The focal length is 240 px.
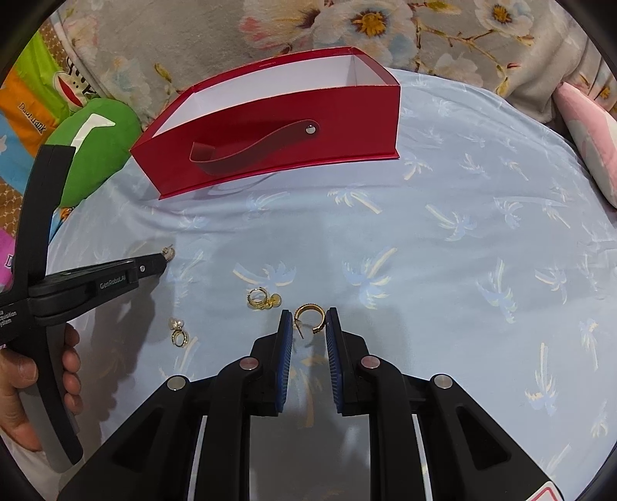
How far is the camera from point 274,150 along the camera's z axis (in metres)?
0.235

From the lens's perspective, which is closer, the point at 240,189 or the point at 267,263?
the point at 267,263

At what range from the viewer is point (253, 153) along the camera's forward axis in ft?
0.722

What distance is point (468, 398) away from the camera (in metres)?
0.053

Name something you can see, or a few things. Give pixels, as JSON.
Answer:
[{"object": "pink pillow", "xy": [590, 135]}, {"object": "larger gold hoop earring", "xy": [308, 318]}, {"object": "ring", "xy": [178, 331]}]

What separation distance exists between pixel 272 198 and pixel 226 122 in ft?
0.321

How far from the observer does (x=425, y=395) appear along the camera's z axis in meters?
0.063

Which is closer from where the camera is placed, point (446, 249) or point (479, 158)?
point (446, 249)

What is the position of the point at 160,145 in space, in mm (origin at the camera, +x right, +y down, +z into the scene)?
(-176, -134, 218)

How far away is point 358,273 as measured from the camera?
17.2 cm

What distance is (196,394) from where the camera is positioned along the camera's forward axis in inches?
2.52

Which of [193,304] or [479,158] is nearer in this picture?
[193,304]

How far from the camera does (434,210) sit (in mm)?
199

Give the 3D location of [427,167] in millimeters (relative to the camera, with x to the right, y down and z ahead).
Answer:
(136, -107, 240)

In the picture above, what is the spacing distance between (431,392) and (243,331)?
0.129 metres

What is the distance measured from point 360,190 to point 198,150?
0.178 meters

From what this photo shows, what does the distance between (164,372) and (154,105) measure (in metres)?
0.656

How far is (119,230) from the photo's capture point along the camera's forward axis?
0.867 ft
